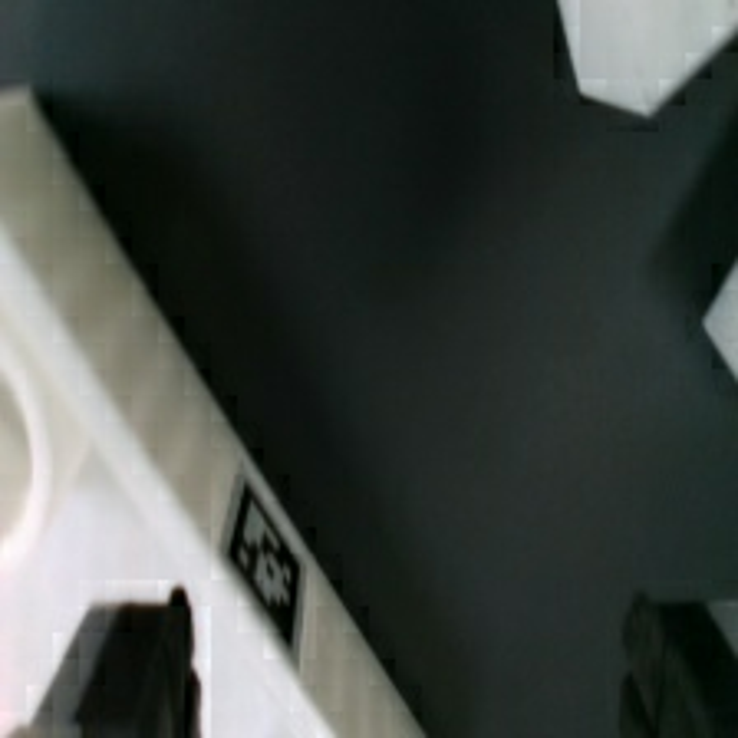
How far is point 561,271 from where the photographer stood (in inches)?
5.34

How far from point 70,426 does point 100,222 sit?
1.15 inches

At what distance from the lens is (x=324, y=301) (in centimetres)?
13.4

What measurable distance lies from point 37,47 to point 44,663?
0.092 meters

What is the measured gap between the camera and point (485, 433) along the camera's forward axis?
0.471 feet

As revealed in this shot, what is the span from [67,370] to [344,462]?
67mm

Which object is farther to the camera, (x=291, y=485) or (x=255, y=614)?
(x=291, y=485)

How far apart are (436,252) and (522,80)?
0.031 m

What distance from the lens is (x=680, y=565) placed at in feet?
0.508

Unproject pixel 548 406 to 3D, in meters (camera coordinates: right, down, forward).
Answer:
(0.048, 0.007, 0.143)

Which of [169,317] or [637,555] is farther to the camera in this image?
[637,555]

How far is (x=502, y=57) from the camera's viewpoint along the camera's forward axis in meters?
0.124

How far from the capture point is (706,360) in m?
0.143

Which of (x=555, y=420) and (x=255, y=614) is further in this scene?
(x=555, y=420)

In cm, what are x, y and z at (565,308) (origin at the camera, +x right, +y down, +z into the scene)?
(5.0, -0.8, 13.8)

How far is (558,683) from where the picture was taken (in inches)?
6.30

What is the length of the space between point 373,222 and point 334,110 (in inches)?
0.71

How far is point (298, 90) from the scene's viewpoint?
12.4cm

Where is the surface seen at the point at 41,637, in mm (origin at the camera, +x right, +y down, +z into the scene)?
(-91, 42, 142)

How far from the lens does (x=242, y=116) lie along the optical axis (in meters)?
0.124

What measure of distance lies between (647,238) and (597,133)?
0.071ft
